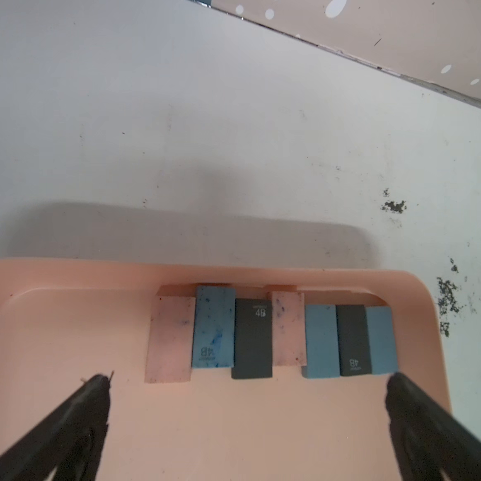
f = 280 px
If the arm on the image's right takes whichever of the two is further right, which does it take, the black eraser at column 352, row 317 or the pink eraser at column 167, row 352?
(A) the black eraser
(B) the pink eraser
A
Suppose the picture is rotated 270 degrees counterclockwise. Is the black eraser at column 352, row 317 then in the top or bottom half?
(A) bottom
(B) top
A
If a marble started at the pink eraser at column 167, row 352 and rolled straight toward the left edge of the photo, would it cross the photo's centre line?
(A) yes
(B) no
B
